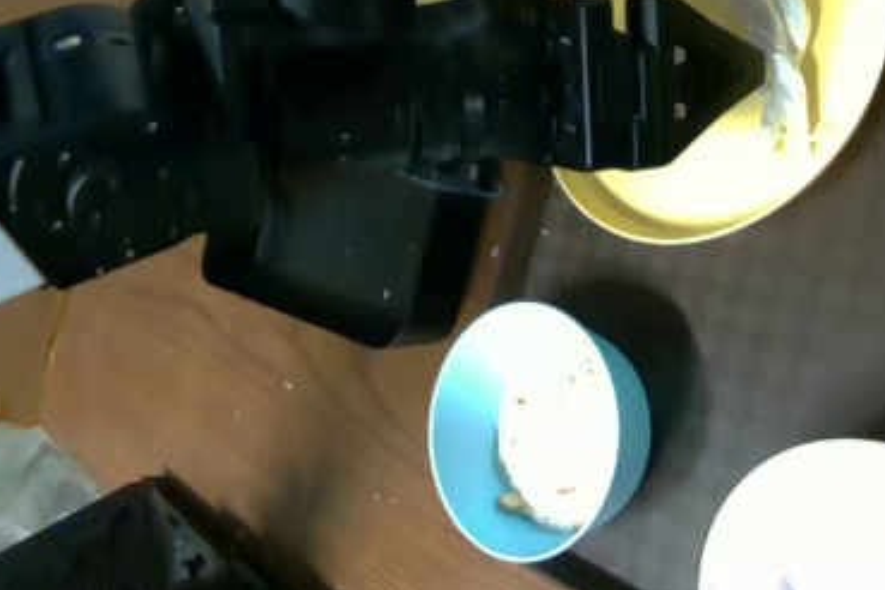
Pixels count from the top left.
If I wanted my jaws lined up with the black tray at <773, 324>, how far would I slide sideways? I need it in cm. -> 10.5cm right.
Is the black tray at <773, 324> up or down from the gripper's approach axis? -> Down.
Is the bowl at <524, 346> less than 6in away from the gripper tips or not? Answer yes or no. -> No.
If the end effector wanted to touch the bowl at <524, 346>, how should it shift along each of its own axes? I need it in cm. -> 0.5cm left, then 13.6cm down, then 27.8cm forward.
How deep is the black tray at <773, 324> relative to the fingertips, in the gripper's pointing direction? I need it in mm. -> About 227mm.
